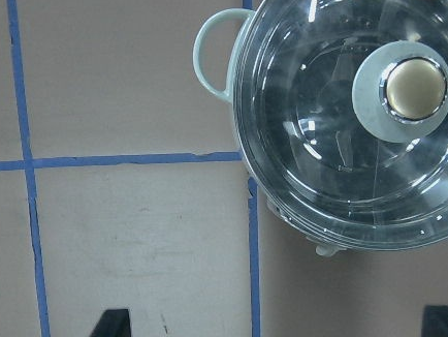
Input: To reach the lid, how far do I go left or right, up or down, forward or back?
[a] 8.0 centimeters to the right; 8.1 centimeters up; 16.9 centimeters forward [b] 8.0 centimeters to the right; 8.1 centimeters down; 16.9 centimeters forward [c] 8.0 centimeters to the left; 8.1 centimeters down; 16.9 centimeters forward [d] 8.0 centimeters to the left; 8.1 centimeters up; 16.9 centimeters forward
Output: a
